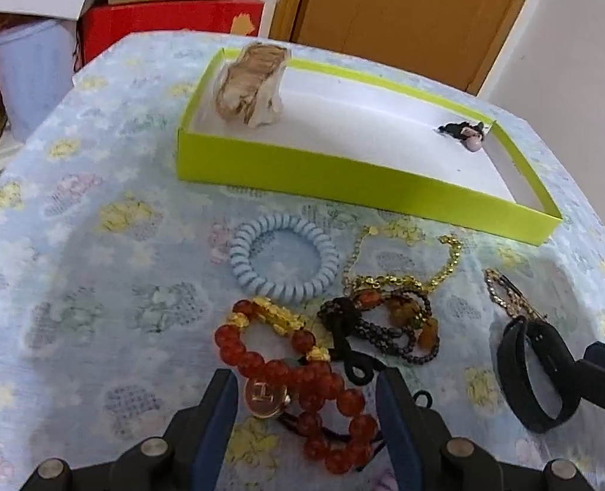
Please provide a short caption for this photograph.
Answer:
Assorted bracelets beside a shallow box
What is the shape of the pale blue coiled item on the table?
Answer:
A round ring
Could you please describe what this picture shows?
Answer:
A robot gripper is positioned over a table with a floral cloth, on which several bracelets lie in front of a shallow green-edged box holding a couple of small items.
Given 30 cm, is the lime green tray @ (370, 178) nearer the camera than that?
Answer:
yes
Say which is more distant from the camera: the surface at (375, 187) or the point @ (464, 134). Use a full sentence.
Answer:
Between the surface at (375, 187) and the point @ (464, 134), the one lying at greater depth is the point @ (464, 134).
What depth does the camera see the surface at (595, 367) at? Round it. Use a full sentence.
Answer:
The z-distance from the camera to the surface at (595, 367) is 13 cm.
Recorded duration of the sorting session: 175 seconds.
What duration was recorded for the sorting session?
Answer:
The recorded duration of the sorting session was 175 seconds.
